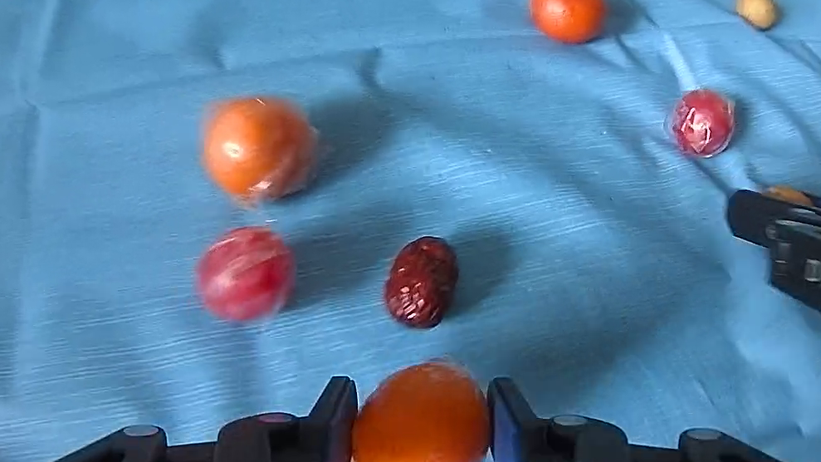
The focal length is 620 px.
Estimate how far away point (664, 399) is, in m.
0.193
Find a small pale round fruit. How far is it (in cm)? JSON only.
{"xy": [757, 8], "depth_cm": 31.8}
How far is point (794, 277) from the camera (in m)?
0.155
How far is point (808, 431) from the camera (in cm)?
18.7
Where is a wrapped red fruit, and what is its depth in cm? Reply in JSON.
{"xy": [245, 272], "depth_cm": 18.0}
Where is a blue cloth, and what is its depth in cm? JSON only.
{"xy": [29, 187], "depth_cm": 21.0}
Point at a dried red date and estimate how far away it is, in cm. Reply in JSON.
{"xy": [421, 282], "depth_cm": 19.3}
